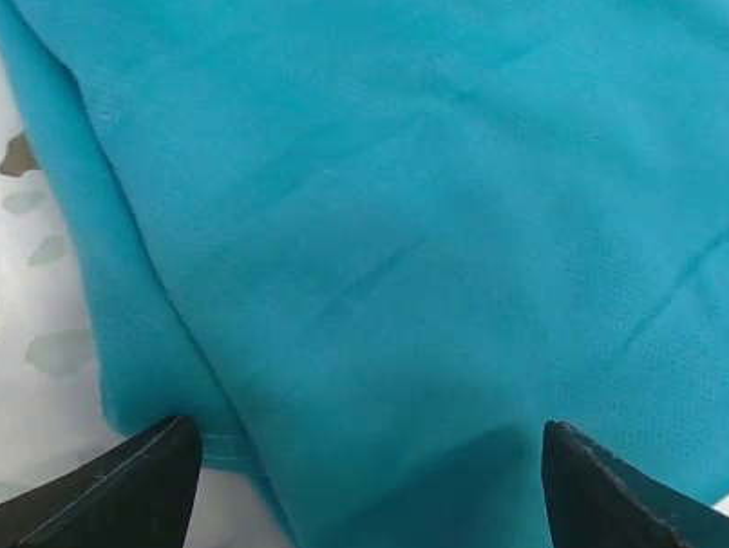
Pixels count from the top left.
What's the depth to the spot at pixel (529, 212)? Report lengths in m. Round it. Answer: 0.17 m
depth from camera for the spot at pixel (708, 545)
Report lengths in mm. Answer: 79 mm
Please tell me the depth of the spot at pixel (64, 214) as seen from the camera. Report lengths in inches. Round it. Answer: 6 in
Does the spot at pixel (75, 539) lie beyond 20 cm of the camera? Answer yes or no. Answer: no
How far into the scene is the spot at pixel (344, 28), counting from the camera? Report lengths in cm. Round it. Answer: 16 cm
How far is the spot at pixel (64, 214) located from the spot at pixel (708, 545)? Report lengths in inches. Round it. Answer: 5 in
